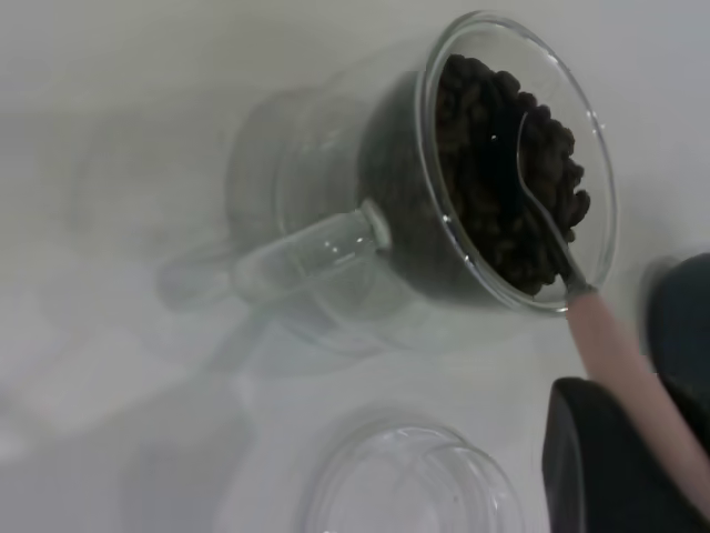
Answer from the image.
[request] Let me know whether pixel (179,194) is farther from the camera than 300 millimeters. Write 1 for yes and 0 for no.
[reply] 0
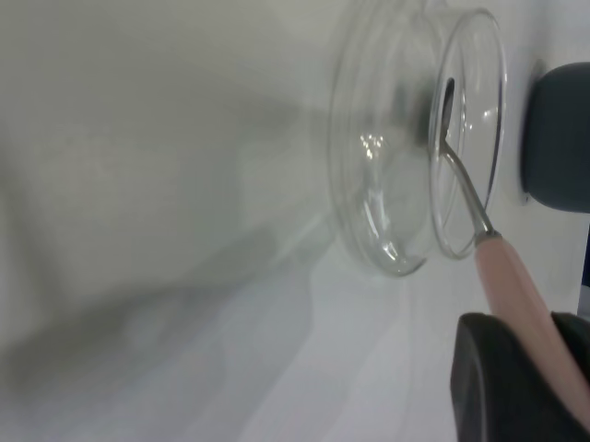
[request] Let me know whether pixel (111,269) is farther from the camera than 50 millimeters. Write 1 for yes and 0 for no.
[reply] 1
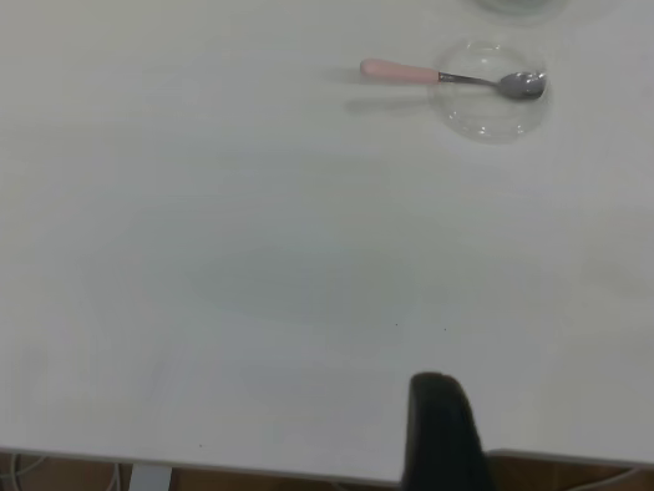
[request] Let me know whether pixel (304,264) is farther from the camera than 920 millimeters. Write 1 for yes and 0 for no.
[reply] 0
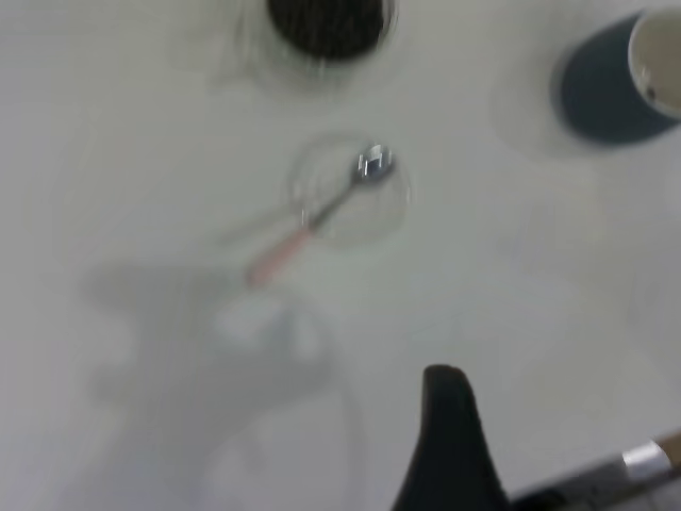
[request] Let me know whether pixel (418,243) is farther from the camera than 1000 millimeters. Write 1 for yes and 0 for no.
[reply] 0
